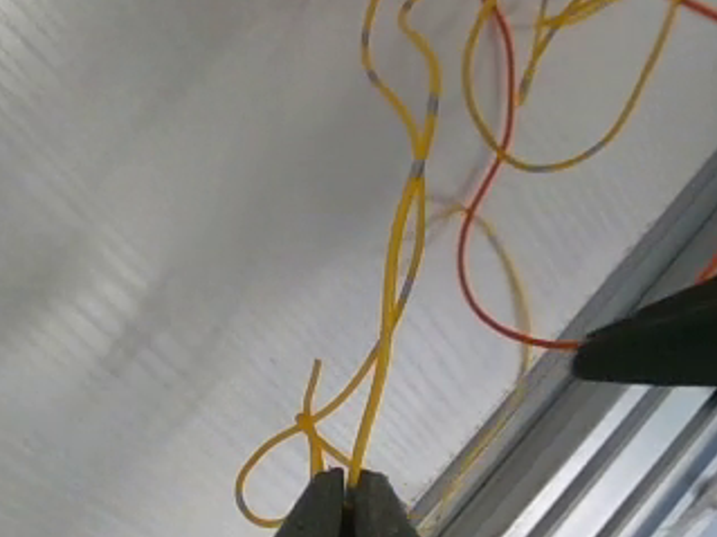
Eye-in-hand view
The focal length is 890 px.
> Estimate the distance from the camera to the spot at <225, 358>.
221 millimetres.
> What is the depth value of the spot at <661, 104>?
280 millimetres.
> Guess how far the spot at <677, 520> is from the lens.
333 millimetres.
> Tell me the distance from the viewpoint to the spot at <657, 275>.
298 millimetres.
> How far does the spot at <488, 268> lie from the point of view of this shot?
259 millimetres.
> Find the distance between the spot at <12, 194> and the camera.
188 millimetres.
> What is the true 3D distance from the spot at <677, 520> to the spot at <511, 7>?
207 millimetres.
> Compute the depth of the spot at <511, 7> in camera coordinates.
243 millimetres.
